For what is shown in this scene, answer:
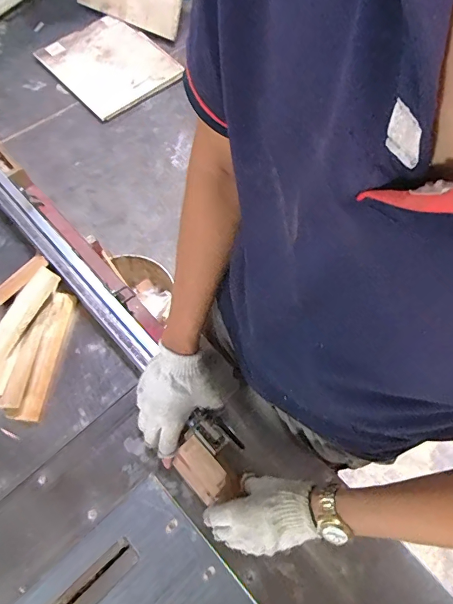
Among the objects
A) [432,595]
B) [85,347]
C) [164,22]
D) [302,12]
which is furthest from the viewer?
[164,22]

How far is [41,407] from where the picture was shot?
1.981 feet

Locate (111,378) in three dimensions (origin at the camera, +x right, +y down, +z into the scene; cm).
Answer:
(-17.7, 11.8, 63.1)

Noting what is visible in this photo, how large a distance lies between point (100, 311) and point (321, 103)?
1.668ft

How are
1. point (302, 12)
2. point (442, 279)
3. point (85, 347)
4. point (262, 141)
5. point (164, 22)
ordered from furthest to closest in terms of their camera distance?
1. point (164, 22)
2. point (85, 347)
3. point (262, 141)
4. point (442, 279)
5. point (302, 12)

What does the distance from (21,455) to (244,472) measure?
0.32 metres

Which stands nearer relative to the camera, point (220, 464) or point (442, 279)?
point (442, 279)

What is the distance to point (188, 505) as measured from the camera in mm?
561

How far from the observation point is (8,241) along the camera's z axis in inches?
28.96

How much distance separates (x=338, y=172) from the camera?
218mm

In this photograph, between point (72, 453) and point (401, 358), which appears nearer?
point (401, 358)

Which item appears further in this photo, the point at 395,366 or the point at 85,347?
the point at 85,347

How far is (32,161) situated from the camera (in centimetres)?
163.0

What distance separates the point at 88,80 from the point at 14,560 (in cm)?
173.7

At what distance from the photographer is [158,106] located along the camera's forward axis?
168.5 cm

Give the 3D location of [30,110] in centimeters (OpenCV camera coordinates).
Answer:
(-81.7, -79.6, 170.7)

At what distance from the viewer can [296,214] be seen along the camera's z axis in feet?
0.93

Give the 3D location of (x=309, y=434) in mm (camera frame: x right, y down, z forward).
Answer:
(107, 171, 531)

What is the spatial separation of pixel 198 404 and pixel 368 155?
0.43 meters

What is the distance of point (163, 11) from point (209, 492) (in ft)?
6.16

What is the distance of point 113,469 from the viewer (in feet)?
1.91

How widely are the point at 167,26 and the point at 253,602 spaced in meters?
2.00

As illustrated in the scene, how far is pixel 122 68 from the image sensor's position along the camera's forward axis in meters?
1.73
